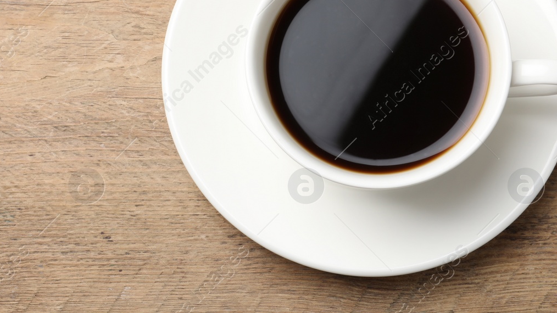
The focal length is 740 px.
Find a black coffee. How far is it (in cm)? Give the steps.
Pixel: (376, 66)
Edge pixels: (267, 56), (486, 79)
Span in the image = sqrt((486 - 267)^2 + (79 - 56)^2) = 220 px
True span ≈ 8.0 cm
Depth = focal length * true span / span in the image = 740 * 8.0 / 220 = 26.9 cm
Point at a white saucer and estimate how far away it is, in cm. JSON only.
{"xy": [331, 205], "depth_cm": 27.4}
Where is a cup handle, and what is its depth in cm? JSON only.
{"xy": [543, 78], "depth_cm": 23.9}
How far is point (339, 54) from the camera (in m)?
0.269
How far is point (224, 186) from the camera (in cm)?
27.4
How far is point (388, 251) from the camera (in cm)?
26.8
